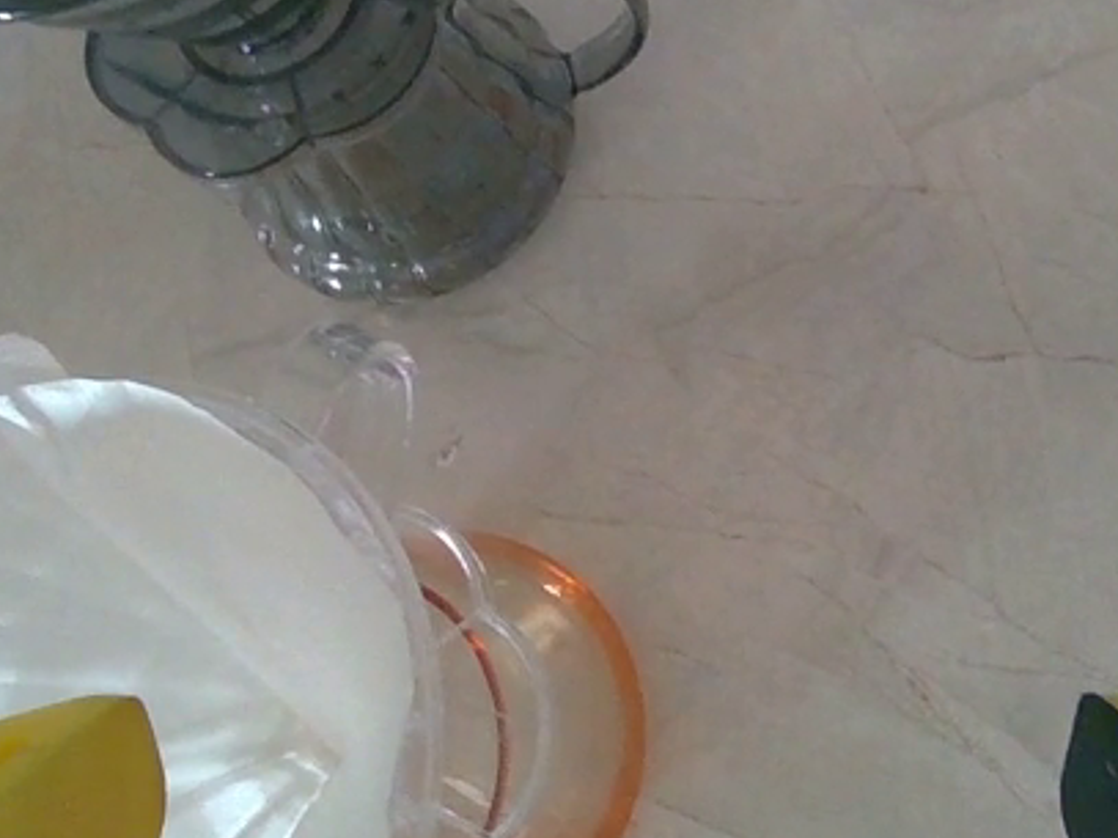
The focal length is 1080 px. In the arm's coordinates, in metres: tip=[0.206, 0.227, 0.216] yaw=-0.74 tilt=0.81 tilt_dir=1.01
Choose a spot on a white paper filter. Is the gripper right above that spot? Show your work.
White paper filter: at (61, 575)
Spot straight below the gripper: (761, 731)
Gap right in the picture ≈ -0.101 m
Gap up in the picture ≈ 0.026 m
Picture right, in the arm's axes = (cos(yaw), sin(yaw)) = (cos(-0.74), sin(-0.74)) = (0.738, -0.674)
Picture up, in the arm's axes = (-sin(yaw), cos(yaw)) = (0.674, 0.738)
Move = gap right · picture right + gap up · picture up = -0.101 · (0.738, -0.674) + 0.026 · (0.674, 0.738) = (-0.057, 0.087) m
Target = tip + move = (0.206, 0.227) + (-0.057, 0.087) = (0.149, 0.314) m
Length of the move = √((-0.057)² + 0.087²) = 0.104 m
Lined up (within 0.02 m)? 0.104 ≥ 0.02, so no
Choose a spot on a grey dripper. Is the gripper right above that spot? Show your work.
Grey dripper: at (322, 67)
Spot straight below the gripper: (761, 731)
Gap right in the picture ≈ -0.085 m
Gap up in the picture ≈ 0.147 m
Picture right, in the arm's axes = (cos(yaw), sin(yaw)) = (cos(-0.74), sin(-0.74)) = (0.738, -0.674)
Picture up, in the arm's axes = (-sin(yaw), cos(yaw)) = (0.674, 0.738)
Move = gap right · picture right + gap up · picture up = -0.085 · (0.738, -0.674) + 0.147 · (0.674, 0.738) = (0.036, 0.166) m
Target = tip + move = (0.206, 0.227) + (0.036, 0.166) = (0.242, 0.393) m
Length of the move = √(0.036² + 0.166²) = 0.170 m
Lined up (within 0.02 m)? 0.170 ≥ 0.02, so no
